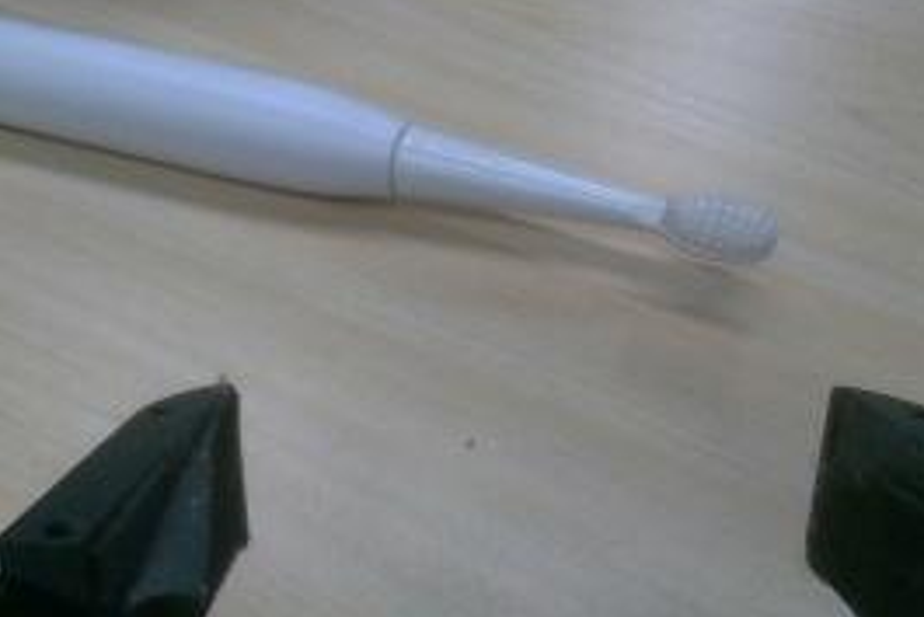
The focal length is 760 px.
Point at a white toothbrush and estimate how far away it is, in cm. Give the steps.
Location: (217, 120)
Edge pixels: (287, 186), (309, 84)
Span in the image = √((309 - 287)² + (186 - 84)²) = 104 px
Physical span ≈ 2.4 cm
Depth = focal length × physical span / span in the image = 760 × 2.4 / 104 = 17.5 cm
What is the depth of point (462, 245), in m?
0.174
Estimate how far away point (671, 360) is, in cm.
15.7
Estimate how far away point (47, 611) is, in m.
0.063
